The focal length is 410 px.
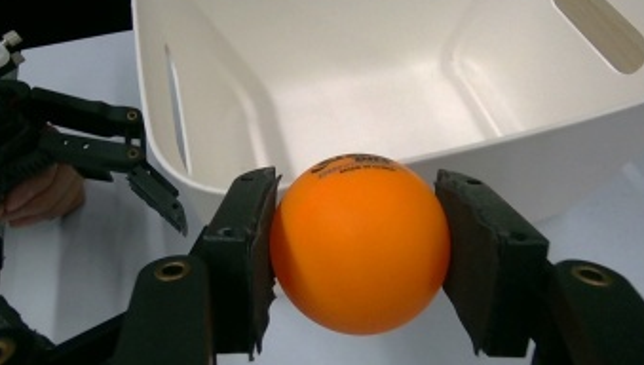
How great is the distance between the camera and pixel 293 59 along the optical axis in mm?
323

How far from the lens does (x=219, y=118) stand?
0.30 meters

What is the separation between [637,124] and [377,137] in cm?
17.4

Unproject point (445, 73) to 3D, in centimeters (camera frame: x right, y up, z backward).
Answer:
(10.7, 9.5, -35.7)

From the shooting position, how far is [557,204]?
0.26m

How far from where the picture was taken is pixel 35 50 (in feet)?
1.19

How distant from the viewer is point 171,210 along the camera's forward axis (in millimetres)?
205

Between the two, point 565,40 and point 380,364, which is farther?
point 565,40

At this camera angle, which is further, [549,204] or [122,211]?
[122,211]

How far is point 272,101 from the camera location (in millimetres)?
336

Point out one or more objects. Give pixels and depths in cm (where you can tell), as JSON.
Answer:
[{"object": "white bin", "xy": [443, 63], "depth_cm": 35.8}, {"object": "orange ball", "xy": [359, 244]}]

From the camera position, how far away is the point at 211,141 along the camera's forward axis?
10.55 inches

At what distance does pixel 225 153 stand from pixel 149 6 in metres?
0.12

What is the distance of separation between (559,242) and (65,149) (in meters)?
0.31

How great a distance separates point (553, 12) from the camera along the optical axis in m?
0.28

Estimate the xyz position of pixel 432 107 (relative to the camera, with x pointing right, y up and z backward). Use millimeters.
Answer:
(90, 62, -339)

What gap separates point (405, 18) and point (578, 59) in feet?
0.41

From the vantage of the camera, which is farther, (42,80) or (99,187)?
(42,80)
